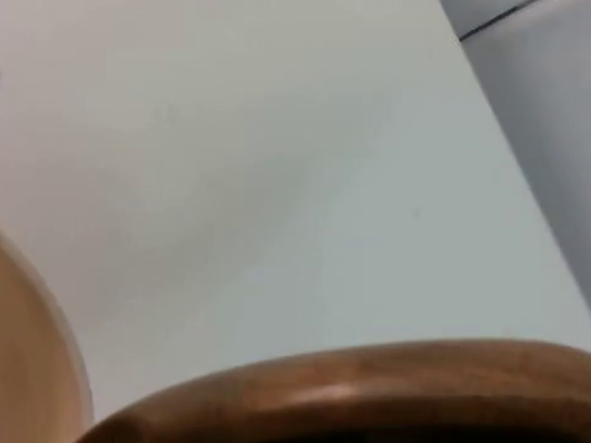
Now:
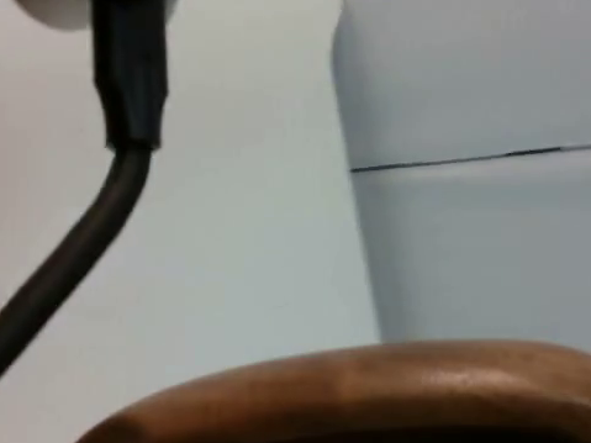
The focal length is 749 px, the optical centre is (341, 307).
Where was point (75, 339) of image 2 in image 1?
[242, 314]
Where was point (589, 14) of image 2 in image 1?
out of view
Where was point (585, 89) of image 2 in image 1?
out of view
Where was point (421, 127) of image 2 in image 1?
out of view
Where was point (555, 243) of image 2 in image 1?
out of view
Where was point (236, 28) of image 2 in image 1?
out of view
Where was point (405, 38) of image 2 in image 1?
out of view
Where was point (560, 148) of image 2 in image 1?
out of view
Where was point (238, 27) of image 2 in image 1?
out of view
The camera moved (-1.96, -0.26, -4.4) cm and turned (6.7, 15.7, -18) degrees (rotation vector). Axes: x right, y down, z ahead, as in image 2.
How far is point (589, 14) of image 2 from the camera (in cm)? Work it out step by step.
In image 1: out of view, so can't triangulate
Estimated depth ~ 47.8 cm
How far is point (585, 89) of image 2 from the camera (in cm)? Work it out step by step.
In image 1: out of view, so can't triangulate
Estimated depth ~ 49.3 cm
